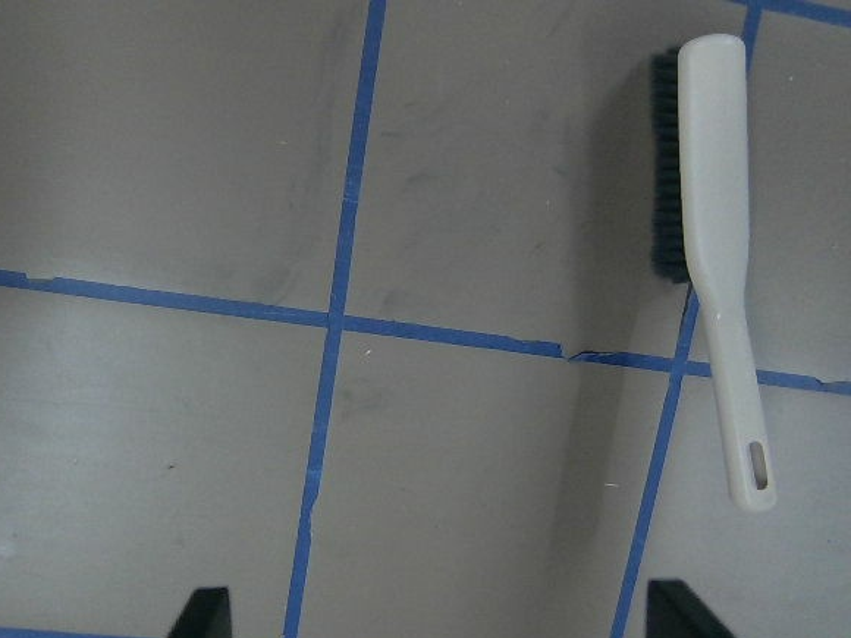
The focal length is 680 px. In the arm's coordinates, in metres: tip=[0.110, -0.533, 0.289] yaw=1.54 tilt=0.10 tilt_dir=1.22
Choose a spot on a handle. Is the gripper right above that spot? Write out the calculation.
Handle: at (751, 483)
Going straight down, the gripper lands at: (361, 386)
Error right in the picture ~ 0.220 m
Error up in the picture ~ -0.049 m
Picture right, in the arm's axes = (cos(yaw), sin(yaw)) = (cos(1.54), sin(1.54)) = (0.031, 1.000)
Picture up, in the arm's axes = (-sin(yaw), cos(yaw)) = (-1.000, 0.031)
Move = error right * picture right + error up * picture up = 0.220 * (0.031, 1.000) + (-0.049) * (-1.000, 0.031) = (0.056, 0.218) m
Target = tip + move = (0.110, -0.533) + (0.056, 0.218) = (0.166, -0.315) m
Distance to move = sqrt(0.056**2 + 0.218**2) = 0.225 m
Lined up (within 0.02 m)? 0.225 >= 0.02, so no
